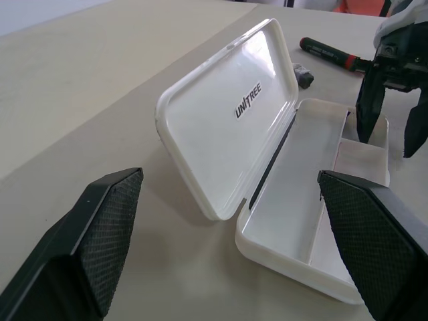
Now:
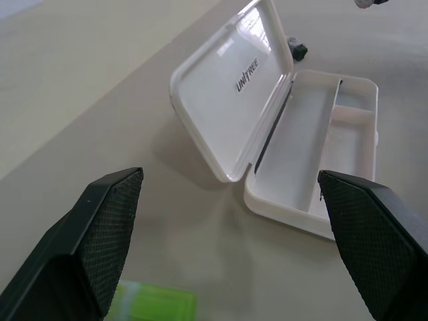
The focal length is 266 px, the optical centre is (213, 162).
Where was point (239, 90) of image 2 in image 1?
[238, 117]
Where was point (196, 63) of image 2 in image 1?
[190, 84]
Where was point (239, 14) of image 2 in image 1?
[243, 35]
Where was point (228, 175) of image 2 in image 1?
[217, 212]
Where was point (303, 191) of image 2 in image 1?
[305, 236]
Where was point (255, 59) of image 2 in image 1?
[257, 84]
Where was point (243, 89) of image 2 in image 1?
[242, 116]
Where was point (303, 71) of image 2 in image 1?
[309, 99]
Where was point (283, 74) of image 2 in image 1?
[287, 101]
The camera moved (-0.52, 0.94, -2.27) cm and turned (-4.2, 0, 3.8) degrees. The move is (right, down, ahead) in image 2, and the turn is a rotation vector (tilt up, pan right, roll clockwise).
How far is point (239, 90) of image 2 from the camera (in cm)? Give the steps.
In image 1: (238, 117)
Lens distortion: small
Corrected for the turn = (238, 117) rotated by (4.2, 0, -3.8) degrees = (235, 95)
Parallax in y = 95 - 90 = 5 px, too small to triangulate
Depth by eye ≈ 20.3 cm
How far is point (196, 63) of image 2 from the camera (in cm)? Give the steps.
In image 1: (190, 84)
Lens distortion: small
Corrected for the turn = (190, 84) rotated by (4.2, 0, -3.8) degrees = (184, 64)
Parallax in x = 184 - 196 = -12 px
Pixels from centre = 184 - 213 = -29 px
Depth = (focal length × move right - pixels from centre × move ahead) / parallax = (266 × (-0.52) - (-29) × (-2.27)) / (-12) = (-138.32 - 65.83) / (-12) = -204.15 / (-12) = 17.0 cm
